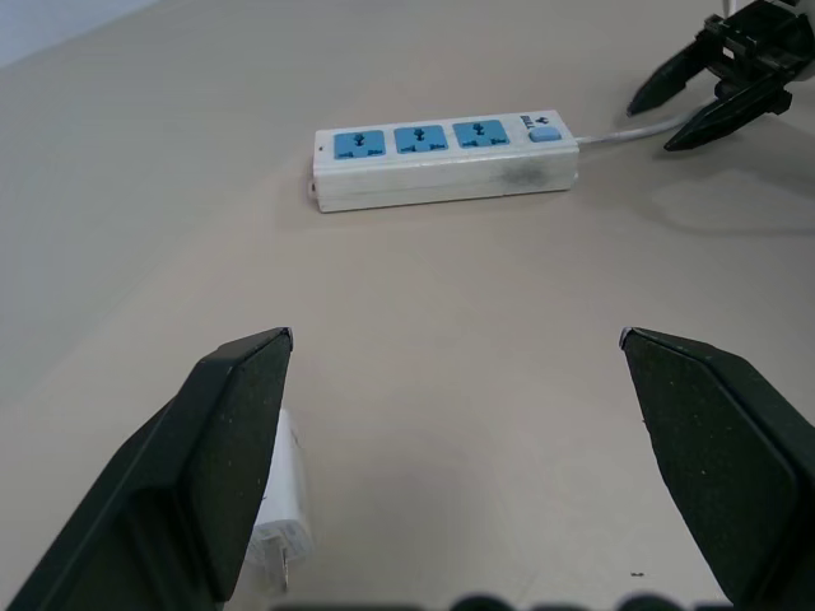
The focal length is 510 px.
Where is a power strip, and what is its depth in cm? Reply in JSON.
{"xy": [397, 164], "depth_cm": 32.7}
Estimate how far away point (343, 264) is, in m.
0.309
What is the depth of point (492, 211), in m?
0.337
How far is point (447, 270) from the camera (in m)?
0.301
